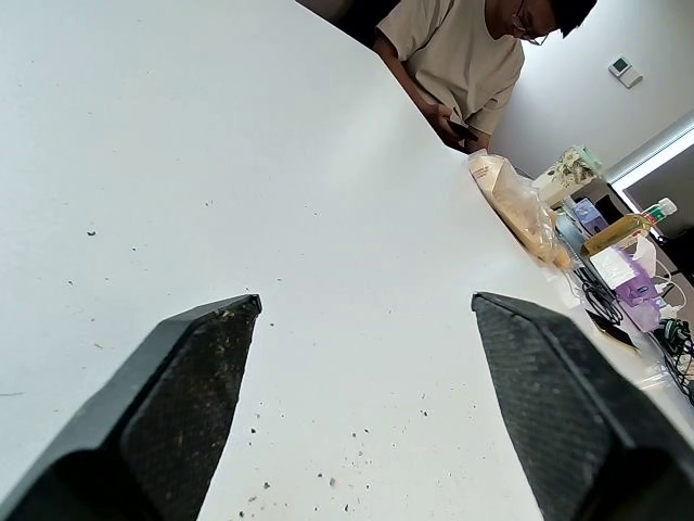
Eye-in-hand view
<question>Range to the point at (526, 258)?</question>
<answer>46.6 cm</answer>
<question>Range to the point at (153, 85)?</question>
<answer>17.2 cm</answer>
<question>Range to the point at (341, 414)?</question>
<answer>13.4 cm</answer>
